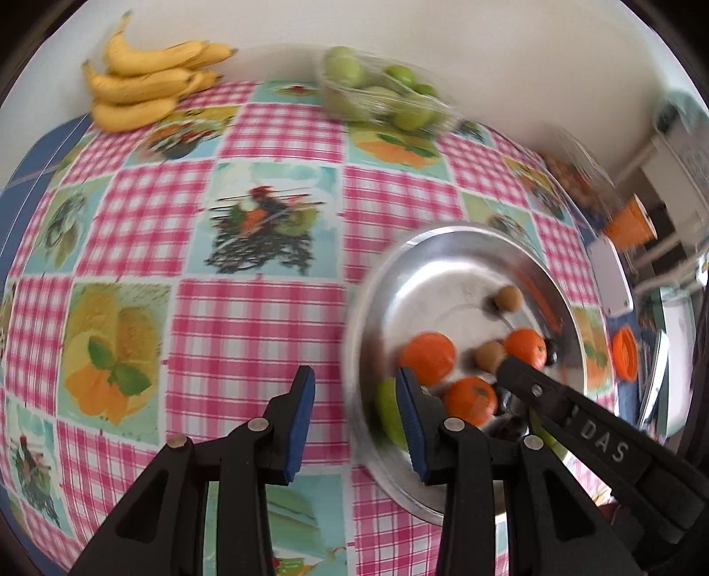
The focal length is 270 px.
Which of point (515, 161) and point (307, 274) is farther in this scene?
point (515, 161)

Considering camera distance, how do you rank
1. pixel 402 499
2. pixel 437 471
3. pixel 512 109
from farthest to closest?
pixel 512 109 > pixel 402 499 > pixel 437 471

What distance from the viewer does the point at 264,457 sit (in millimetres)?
64

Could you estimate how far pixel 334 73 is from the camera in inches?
8.46

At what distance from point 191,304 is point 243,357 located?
54 millimetres

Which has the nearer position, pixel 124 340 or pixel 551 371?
pixel 124 340

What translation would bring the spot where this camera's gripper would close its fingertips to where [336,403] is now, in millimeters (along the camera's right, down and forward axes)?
(-11, 29, 37)

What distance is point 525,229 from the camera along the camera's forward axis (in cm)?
27.3

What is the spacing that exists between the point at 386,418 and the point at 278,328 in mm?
90

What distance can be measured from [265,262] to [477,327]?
17.6 cm

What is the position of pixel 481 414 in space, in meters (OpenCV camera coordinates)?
(0.082, 0.070, 0.151)

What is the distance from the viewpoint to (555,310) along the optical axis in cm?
21.3

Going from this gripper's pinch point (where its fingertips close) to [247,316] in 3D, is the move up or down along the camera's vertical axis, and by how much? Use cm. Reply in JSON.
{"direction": "up", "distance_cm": 2.7}

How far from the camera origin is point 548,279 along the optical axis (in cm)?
21.1

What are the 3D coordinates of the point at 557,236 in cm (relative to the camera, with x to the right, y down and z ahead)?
(28.2, -9.4, 29.0)

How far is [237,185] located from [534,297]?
11.60 inches

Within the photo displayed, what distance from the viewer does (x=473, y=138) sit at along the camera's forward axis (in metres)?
0.329

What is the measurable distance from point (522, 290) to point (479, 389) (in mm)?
127

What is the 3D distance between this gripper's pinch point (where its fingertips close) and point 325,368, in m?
0.047

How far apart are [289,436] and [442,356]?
4.50 inches

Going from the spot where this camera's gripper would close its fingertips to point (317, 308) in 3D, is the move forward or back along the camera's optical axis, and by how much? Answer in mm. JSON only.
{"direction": "forward", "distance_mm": 56}

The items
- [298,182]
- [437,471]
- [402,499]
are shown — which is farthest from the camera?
[298,182]

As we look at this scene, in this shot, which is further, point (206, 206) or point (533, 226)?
point (533, 226)

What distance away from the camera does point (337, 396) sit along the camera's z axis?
0.555 ft

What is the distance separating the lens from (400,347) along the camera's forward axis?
187mm

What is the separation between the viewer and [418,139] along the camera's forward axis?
11.33 inches

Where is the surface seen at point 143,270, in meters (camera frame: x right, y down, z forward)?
(-0.163, -0.026, 0.165)
